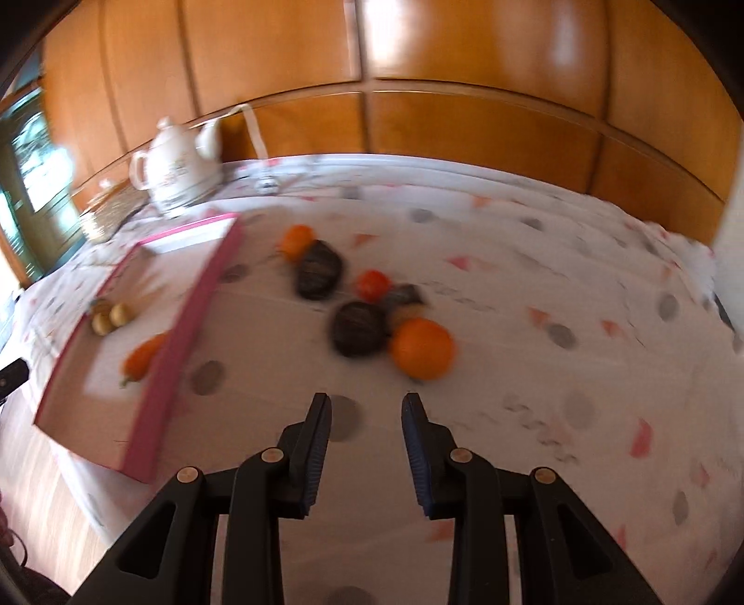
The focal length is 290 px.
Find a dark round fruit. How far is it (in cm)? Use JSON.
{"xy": [357, 324], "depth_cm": 19.2}
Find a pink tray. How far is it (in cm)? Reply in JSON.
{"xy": [166, 278], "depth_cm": 27.7}
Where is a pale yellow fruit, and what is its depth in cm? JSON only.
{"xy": [120, 316], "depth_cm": 21.9}
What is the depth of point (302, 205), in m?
0.34
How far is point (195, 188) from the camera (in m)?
0.41
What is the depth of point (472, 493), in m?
0.06
